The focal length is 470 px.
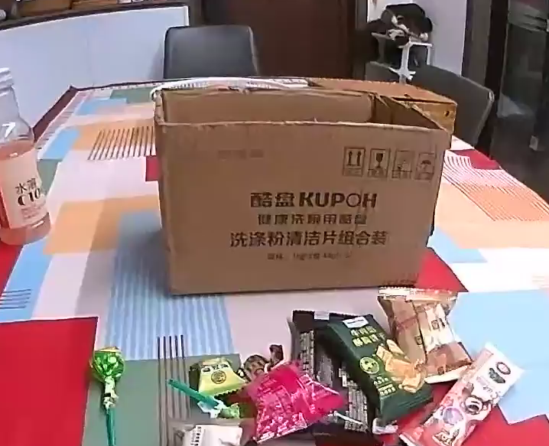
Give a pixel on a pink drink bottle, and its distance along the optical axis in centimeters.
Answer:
(14, 164), 42.9 centimeters

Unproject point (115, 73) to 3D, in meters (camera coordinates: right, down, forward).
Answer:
(-0.692, -0.719, 2.024)

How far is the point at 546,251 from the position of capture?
536 mm

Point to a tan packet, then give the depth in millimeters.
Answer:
(419, 332), 333 millimeters

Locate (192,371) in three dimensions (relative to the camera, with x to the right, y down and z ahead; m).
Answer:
(-0.057, 0.104, 0.315)

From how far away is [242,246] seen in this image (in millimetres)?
377

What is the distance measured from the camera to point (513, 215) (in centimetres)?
61.8

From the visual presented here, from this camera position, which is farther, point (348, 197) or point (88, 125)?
point (88, 125)

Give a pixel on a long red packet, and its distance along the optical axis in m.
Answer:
(461,408), 0.286 m

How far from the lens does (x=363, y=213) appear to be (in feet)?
1.252

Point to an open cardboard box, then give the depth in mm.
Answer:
[300, 194], 365 mm

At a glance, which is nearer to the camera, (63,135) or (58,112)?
(63,135)

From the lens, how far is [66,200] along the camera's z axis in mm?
561

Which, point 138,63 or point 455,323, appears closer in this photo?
point 455,323

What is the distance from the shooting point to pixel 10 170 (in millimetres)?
430

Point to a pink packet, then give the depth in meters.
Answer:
[289, 405], 0.246 meters

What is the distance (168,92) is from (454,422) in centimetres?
38.0

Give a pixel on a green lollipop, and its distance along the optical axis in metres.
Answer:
(111,382), 0.287 metres

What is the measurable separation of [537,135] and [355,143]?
1.808 meters

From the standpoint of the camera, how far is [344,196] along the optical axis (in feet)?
1.218

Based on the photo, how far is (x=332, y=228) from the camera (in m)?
0.383

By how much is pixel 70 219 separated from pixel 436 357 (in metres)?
0.423

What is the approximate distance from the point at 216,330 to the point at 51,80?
6.614 ft
